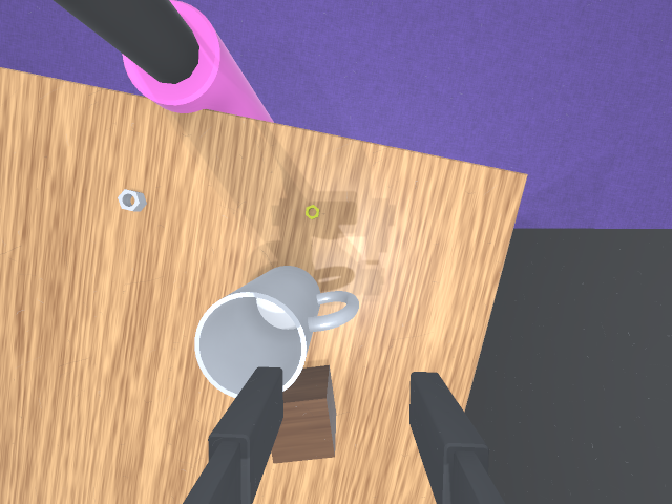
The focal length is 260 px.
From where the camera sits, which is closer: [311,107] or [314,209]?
[314,209]

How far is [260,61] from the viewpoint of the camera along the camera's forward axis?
950 mm

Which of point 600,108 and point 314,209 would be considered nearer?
point 314,209

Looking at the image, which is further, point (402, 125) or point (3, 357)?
point (402, 125)

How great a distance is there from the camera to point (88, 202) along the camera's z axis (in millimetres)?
269

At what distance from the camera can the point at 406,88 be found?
3.108ft

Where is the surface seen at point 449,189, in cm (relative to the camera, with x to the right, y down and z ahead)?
(11.3, -6.2, 26.0)

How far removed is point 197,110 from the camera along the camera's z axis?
25.8cm

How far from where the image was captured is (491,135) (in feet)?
3.134

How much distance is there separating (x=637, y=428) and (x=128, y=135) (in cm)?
76.3

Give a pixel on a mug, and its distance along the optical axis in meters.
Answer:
(266, 328), 0.260 meters

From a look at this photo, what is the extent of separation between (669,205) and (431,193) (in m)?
1.334

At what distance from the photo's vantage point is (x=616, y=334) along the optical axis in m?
0.439

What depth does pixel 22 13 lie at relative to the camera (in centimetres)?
95.3

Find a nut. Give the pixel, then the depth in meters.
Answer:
(308,210), 0.258 meters

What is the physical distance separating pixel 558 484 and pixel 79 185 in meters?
0.864

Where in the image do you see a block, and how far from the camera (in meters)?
(308, 418), 0.226 meters

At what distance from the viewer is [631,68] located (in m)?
0.925

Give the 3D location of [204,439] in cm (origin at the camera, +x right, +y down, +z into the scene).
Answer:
(-14.5, 20.7, 29.0)

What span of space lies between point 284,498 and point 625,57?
5.154 feet
